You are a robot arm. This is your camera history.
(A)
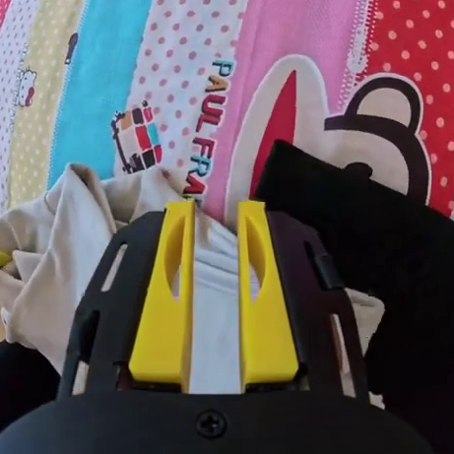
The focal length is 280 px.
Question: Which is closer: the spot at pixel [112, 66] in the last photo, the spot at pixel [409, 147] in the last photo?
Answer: The spot at pixel [409, 147] in the last photo.

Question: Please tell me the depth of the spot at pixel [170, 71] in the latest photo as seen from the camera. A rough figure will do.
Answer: 25 cm.

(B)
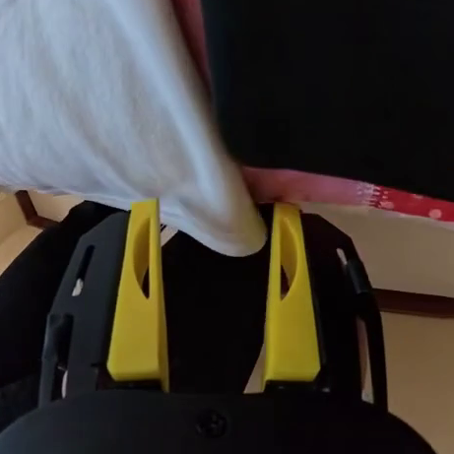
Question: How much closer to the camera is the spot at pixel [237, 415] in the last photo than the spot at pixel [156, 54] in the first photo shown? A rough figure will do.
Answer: 20 cm.

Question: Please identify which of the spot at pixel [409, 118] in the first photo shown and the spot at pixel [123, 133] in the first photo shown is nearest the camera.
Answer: The spot at pixel [409, 118] in the first photo shown.

